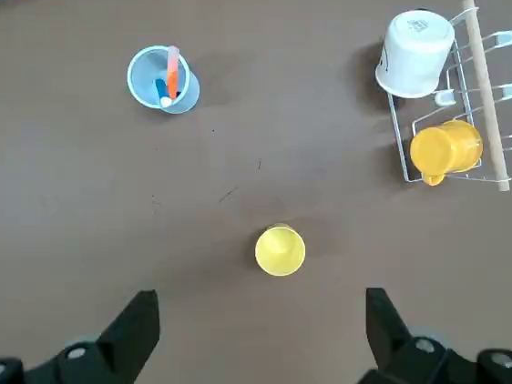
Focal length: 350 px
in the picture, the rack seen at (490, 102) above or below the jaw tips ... above
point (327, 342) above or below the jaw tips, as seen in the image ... below
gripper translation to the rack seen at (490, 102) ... 27 cm to the right; 10 cm up; 30 cm forward
